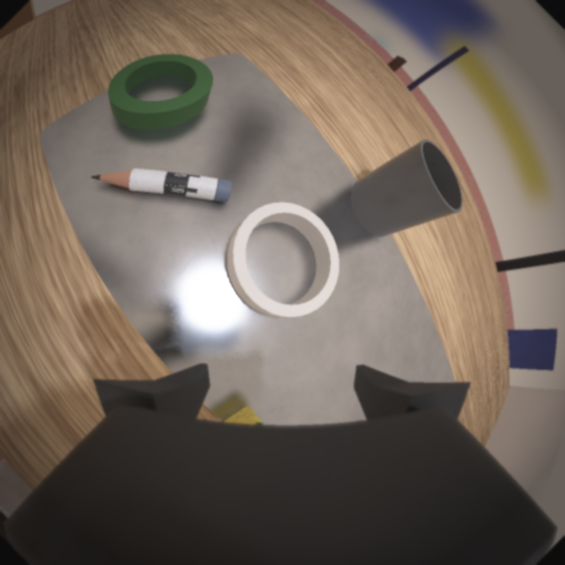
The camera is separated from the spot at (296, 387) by 0.203 meters.
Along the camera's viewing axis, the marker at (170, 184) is 0.159 meters out.
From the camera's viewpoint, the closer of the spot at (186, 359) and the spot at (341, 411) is the spot at (186, 359).
